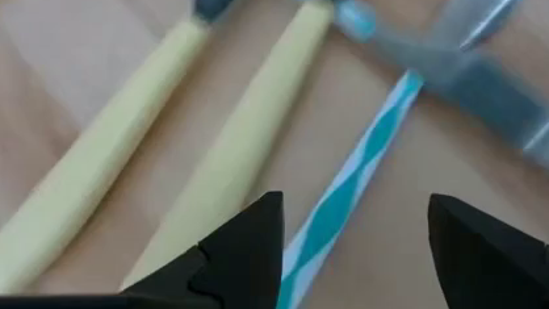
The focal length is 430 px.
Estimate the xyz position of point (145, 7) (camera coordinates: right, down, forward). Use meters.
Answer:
(-0.048, -0.055, 0.161)

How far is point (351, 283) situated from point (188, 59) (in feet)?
0.30

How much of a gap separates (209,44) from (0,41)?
87 mm

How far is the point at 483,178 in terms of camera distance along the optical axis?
124 mm

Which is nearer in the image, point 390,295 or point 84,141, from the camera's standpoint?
point 390,295

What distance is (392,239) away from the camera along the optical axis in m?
0.13

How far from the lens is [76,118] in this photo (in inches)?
6.37

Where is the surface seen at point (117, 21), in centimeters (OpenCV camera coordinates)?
(-5.8, -5.0, 16.3)

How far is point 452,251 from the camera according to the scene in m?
0.09

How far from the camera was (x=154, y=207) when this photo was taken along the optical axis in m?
0.15

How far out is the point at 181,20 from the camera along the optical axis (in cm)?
15.5

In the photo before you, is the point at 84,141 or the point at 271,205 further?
the point at 84,141

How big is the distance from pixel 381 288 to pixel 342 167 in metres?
0.04

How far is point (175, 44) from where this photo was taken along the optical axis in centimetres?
14.6

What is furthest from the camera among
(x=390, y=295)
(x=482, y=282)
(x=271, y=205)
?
(x=390, y=295)

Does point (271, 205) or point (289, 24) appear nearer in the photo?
point (271, 205)

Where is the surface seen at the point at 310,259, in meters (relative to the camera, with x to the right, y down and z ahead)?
(0.011, 0.030, 0.122)

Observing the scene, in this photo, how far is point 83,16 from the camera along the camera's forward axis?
0.17 metres

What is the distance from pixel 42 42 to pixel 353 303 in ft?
0.49

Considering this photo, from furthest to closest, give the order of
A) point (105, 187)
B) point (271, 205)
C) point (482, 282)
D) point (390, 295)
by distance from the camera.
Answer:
point (105, 187), point (390, 295), point (271, 205), point (482, 282)

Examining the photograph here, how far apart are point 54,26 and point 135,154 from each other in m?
0.06

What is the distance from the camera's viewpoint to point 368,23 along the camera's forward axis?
0.14m

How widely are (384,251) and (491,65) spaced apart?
6.8 cm
